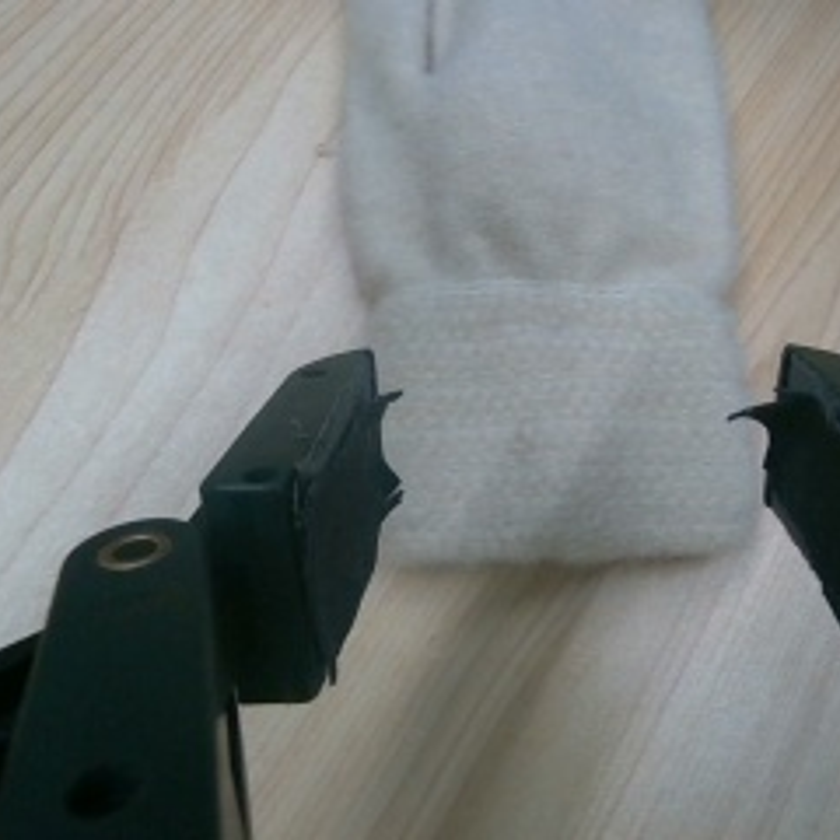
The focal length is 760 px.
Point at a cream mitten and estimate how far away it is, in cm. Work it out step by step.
Location: (540, 208)
Edge pixels: (365, 293), (738, 257)
Span in pixels = sqrt((738 - 365)^2 + (293 - 257)^2) = 375 px
True span: about 7.7 cm
Depth = focal length * true span / span in pixels = 760 * 7.7 / 375 = 15.6 cm
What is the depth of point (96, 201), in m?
0.17
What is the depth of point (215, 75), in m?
0.18
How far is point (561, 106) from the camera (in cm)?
15.4
